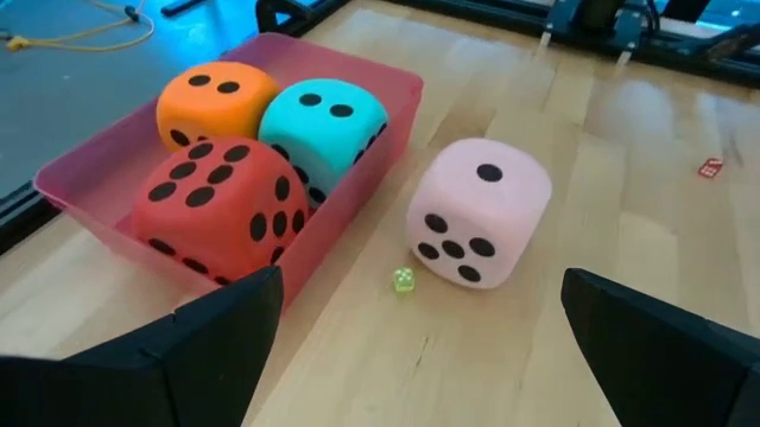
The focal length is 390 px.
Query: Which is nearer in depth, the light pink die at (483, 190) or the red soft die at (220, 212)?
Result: red soft die
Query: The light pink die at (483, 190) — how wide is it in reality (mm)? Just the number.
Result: 75
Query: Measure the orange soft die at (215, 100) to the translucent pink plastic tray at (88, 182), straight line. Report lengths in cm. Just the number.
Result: 12.4
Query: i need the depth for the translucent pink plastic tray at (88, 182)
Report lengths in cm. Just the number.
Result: 29.6
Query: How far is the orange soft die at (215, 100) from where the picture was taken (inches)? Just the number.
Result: 10.9
